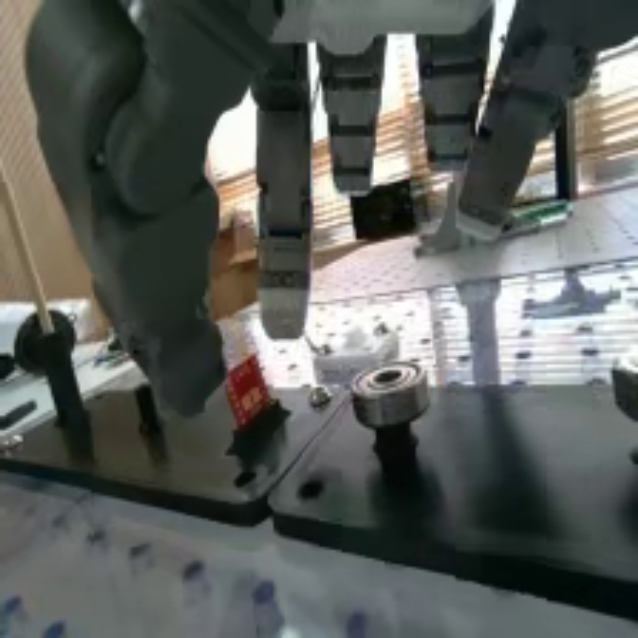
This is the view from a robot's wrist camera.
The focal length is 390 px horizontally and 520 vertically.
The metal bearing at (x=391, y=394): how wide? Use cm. Approximately 2.2 cm
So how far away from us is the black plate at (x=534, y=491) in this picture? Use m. Approximately 0.092 m
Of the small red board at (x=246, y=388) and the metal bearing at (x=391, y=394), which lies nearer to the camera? The metal bearing
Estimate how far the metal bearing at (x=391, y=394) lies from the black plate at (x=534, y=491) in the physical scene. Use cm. Approximately 3.9 cm
